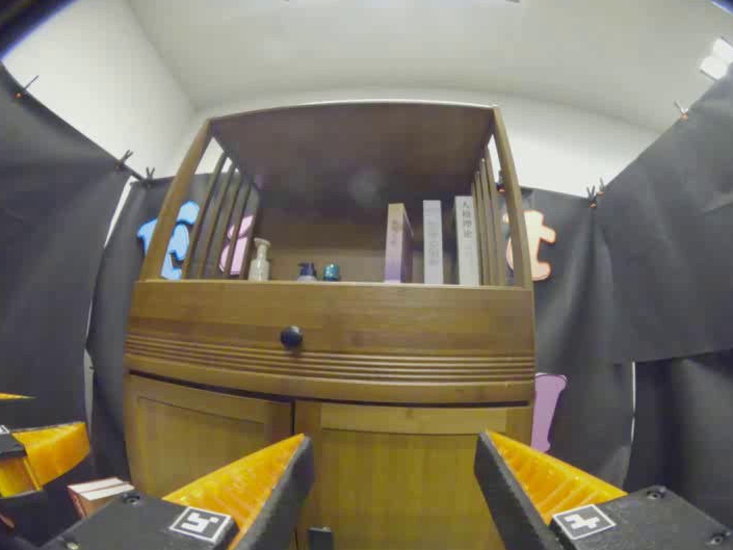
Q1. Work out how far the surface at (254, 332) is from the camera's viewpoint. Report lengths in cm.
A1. Somewhere near 35.8 centimeters.

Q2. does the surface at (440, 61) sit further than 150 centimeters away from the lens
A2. Yes

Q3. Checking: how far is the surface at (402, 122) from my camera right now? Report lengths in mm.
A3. Maybe 601 millimeters.

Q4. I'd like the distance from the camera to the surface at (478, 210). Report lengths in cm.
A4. Approximately 63.9 centimeters.

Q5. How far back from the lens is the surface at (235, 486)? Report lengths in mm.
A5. 86 millimeters, roughly.

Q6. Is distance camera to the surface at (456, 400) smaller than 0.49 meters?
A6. Yes

